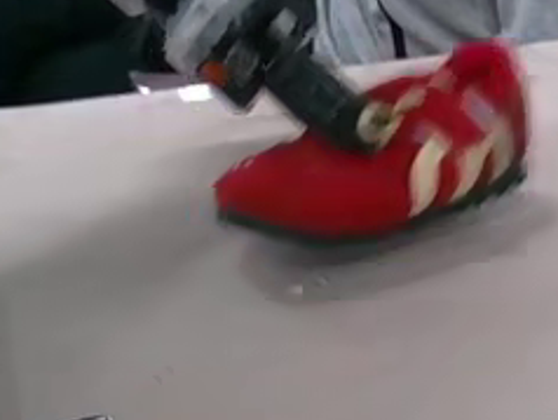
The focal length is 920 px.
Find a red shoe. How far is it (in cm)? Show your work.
Position in the image: (453, 151)
Opposite edges: (252, 228), (524, 100)
Apparent size = sqrt((524 - 252)^2 + (228 - 100)^2) = 301 px
Real size ≈ 14.5 cm
Distance = focal length * real size / apparent size = 920 * 14.5 / 301 = 44.3 cm
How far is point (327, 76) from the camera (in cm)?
41.7
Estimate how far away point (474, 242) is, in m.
0.421
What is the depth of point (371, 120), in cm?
41.2
